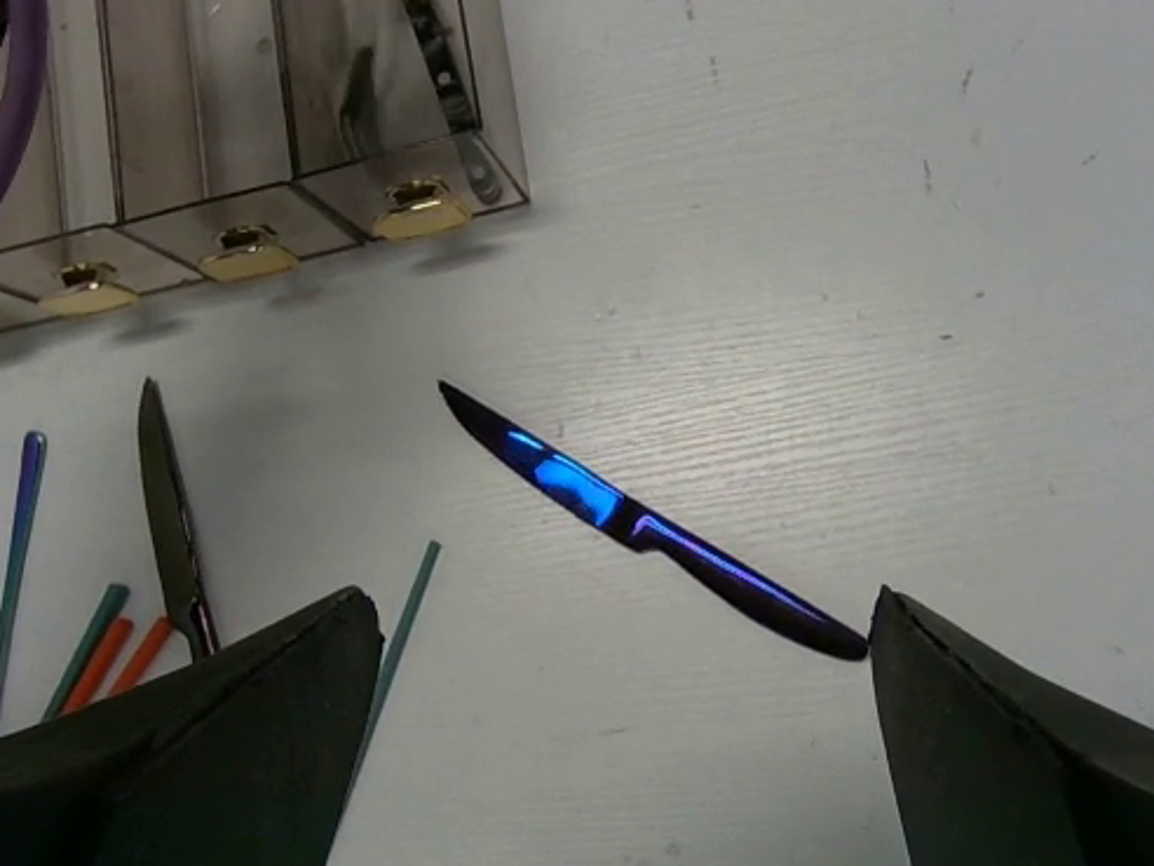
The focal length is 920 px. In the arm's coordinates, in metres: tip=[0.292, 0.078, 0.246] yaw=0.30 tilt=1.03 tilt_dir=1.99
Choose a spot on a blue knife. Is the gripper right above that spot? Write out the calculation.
Blue knife: pixel (650, 533)
Going straight down, the gripper lands at: (756, 624)
Gap right in the image ≈ -0.044 m
Gap up in the image ≈ 0.038 m
Image right, in the arm's axes = (cos(yaw), sin(yaw)) = (cos(0.30), sin(0.30)) = (0.955, 0.296)
Image up, in the arm's axes = (-sin(yaw), cos(yaw)) = (-0.296, 0.955)
Move = gap right * image right + gap up * image up = -0.044 * (0.955, 0.296) + 0.038 * (-0.296, 0.955) = (-0.053, 0.023) m
Goal = tip + move = (0.292, 0.078) + (-0.053, 0.023) = (0.239, 0.101) m
Distance to move = sqrt((-0.053)^2 + 0.023^2) = 0.058 m
Lined up (within 0.02 m)? 0.058 >= 0.02, so no
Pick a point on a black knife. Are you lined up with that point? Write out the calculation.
Black knife: pixel (170, 522)
Going straight down, the gripper lands at: (756, 624)
Gap right in the image ≈ -0.271 m
Gap up in the image ≈ 0.044 m
Image right, in the arm's axes = (cos(yaw), sin(yaw)) = (cos(0.30), sin(0.30)) = (0.955, 0.296)
Image up, in the arm's axes = (-sin(yaw), cos(yaw)) = (-0.296, 0.955)
Move = gap right * image right + gap up * image up = -0.271 * (0.955, 0.296) + 0.044 * (-0.296, 0.955) = (-0.272, -0.038) m
Goal = tip + move = (0.292, 0.078) + (-0.272, -0.038) = (0.020, 0.040) m
Distance to move = sqrt((-0.272)^2 + (-0.038)^2) = 0.275 m
Lined up (within 0.02 m)? 0.275 >= 0.02, so no
